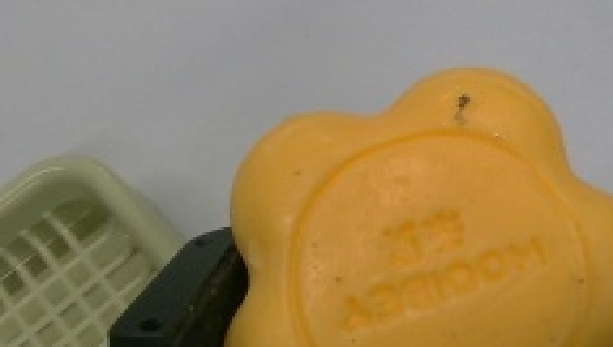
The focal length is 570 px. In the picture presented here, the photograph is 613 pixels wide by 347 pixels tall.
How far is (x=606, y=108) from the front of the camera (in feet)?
0.661

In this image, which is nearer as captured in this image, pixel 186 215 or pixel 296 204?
pixel 296 204

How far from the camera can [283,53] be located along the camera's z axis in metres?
0.233

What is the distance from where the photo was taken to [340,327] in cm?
6.6

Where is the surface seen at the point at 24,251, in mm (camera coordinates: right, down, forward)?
(-90, 26, 191)

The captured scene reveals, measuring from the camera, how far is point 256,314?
0.071m

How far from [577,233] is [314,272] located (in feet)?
0.107

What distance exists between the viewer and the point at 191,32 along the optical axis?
243mm

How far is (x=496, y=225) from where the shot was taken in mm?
66

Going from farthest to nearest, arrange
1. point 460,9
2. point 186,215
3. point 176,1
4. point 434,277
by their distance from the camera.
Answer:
point 176,1 → point 460,9 → point 186,215 → point 434,277

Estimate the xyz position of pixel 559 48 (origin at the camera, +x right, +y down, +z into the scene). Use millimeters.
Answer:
(98, -49, 215)

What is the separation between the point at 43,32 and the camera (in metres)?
0.254

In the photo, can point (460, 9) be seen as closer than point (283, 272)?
No

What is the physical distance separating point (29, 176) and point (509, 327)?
0.539 feet

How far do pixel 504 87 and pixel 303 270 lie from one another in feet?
0.122

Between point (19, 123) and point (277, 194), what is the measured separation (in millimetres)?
194

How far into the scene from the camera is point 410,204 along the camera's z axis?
68 millimetres

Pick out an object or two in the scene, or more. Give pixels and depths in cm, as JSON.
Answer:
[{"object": "soap dish", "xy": [16, 296], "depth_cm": 18.7}, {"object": "orange soap", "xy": [442, 301], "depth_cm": 6.5}]
